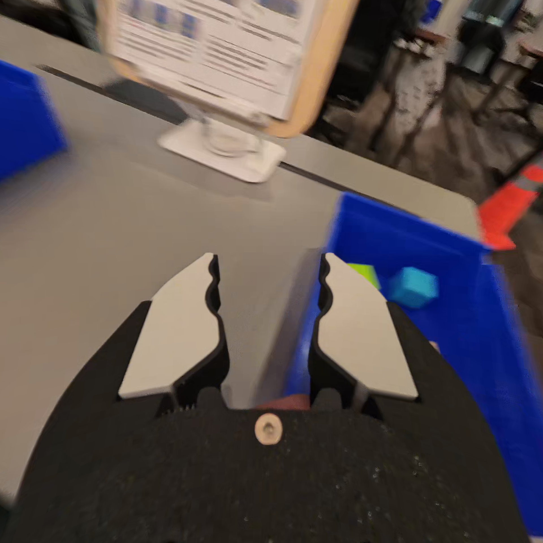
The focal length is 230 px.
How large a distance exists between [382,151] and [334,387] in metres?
2.617

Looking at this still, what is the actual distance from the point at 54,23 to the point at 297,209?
1.308m

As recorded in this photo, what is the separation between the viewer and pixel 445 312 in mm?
326

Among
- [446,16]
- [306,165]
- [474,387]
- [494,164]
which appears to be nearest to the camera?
[474,387]

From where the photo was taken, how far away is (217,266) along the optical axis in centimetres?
11.8

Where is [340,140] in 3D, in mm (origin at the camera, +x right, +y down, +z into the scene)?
(612, -1161, 2026)

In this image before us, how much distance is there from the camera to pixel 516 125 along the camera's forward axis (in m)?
3.339

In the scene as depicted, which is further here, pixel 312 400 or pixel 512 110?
pixel 512 110

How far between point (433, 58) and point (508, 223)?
49.98 inches

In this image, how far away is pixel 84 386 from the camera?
61mm

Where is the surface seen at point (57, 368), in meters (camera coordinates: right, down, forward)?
(-0.220, 0.100, 0.234)

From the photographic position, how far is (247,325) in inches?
11.62

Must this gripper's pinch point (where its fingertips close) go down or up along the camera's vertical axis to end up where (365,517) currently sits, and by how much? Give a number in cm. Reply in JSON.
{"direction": "down", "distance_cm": 5.1}

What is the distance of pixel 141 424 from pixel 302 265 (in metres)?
0.324

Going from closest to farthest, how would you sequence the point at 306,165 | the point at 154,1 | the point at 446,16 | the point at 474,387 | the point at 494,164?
the point at 474,387 → the point at 154,1 → the point at 306,165 → the point at 494,164 → the point at 446,16

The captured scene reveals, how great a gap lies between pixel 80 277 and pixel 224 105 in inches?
12.08

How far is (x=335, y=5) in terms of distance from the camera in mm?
284

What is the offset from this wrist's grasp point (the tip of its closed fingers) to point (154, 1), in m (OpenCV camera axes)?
(-0.161, -0.363, 0.171)

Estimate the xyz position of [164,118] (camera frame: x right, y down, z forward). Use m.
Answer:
(-0.248, -0.355, 0.527)

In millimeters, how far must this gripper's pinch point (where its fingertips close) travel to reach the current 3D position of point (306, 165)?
458

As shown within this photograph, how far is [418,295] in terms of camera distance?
323mm

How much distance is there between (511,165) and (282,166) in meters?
3.451

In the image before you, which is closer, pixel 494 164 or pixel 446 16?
pixel 494 164

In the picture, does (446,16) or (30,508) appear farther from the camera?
(446,16)

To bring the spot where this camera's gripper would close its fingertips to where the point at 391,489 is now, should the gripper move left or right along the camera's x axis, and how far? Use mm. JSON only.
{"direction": "right", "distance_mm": 22}

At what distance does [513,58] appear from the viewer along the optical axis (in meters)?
3.828

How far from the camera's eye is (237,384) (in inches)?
10.05
